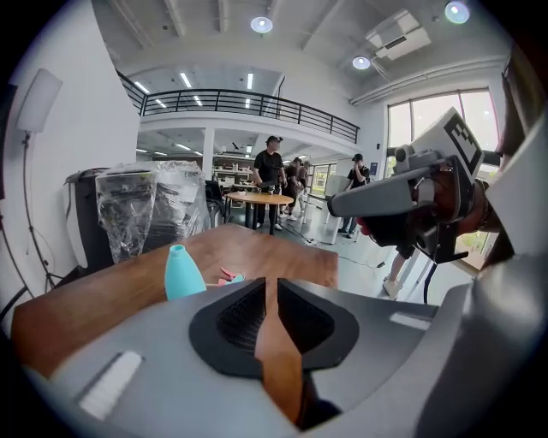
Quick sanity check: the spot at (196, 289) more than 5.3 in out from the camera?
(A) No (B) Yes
B

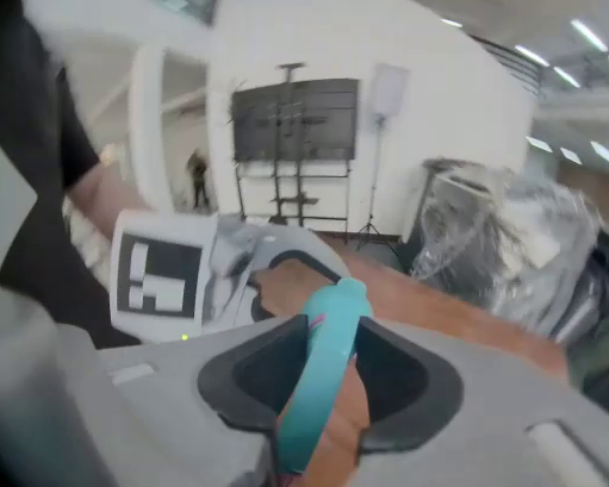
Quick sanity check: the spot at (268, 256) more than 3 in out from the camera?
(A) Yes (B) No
A

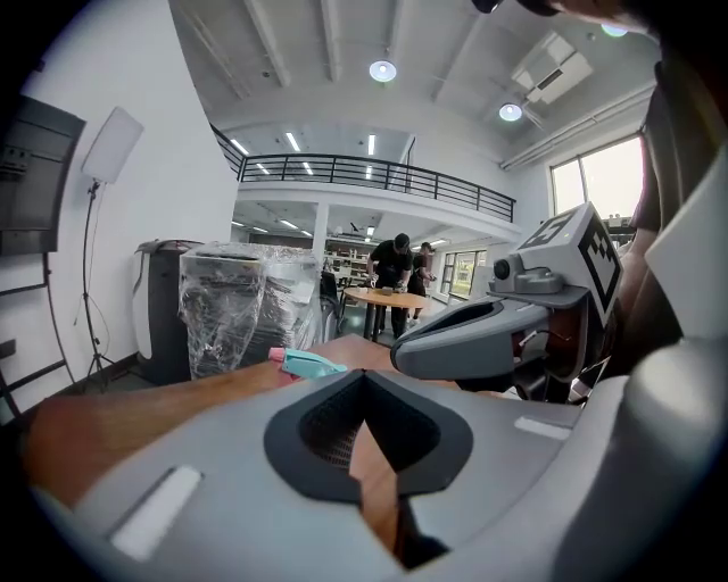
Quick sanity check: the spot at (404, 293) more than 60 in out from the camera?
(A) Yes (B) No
A

